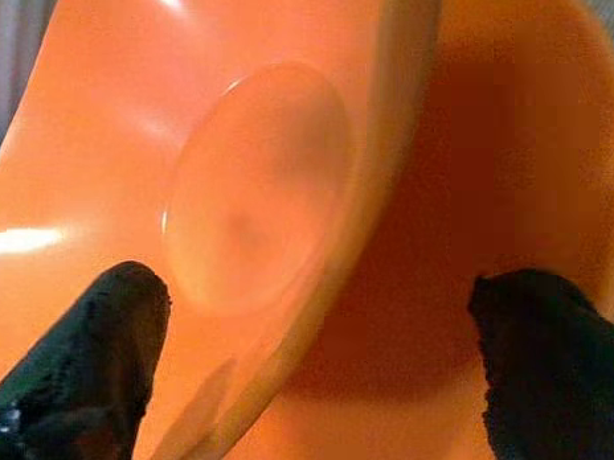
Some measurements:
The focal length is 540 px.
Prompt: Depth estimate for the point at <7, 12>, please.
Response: Approx. 19.8 centimeters.

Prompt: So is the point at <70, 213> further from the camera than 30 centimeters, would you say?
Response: Nope.

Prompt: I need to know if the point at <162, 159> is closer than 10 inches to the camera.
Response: Yep.

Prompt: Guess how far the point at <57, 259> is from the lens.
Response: Approx. 18.7 centimeters.

